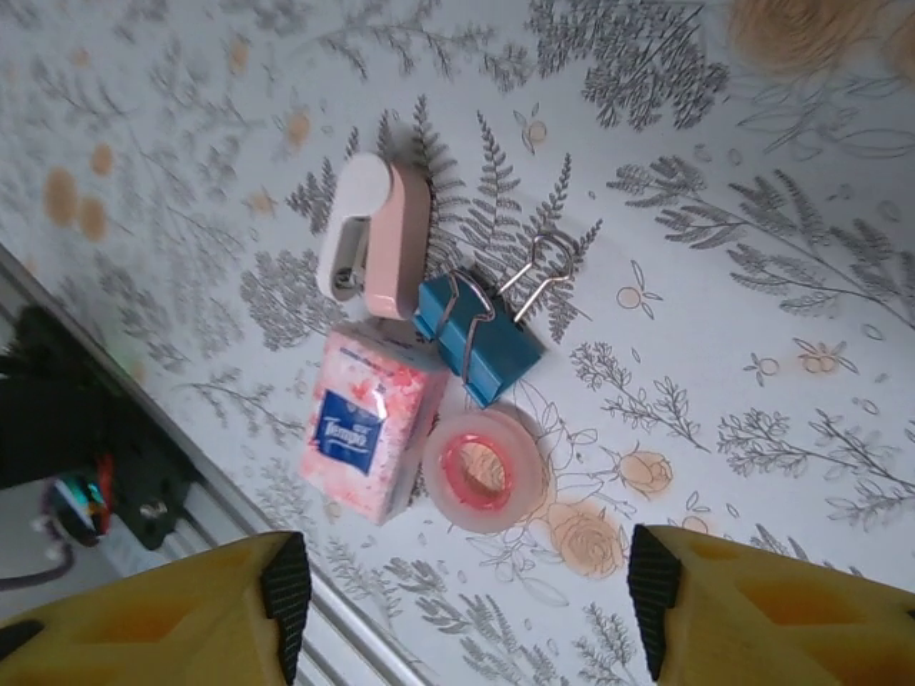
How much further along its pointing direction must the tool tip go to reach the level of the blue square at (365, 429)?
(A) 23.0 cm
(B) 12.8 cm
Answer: B
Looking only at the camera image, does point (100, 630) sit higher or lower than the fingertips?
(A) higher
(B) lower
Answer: B
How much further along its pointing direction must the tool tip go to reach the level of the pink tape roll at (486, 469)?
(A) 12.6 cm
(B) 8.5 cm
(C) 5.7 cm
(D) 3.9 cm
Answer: A
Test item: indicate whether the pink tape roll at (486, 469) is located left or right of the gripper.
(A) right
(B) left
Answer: A
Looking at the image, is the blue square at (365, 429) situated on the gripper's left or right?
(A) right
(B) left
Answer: B
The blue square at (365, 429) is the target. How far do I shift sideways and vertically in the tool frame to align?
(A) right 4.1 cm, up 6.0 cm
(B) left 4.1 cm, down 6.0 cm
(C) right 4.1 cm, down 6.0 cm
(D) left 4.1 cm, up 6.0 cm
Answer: B
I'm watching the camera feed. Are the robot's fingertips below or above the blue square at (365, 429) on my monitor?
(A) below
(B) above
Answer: A
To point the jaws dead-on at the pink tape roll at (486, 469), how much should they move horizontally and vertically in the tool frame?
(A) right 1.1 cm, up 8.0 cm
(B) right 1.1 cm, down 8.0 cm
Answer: B
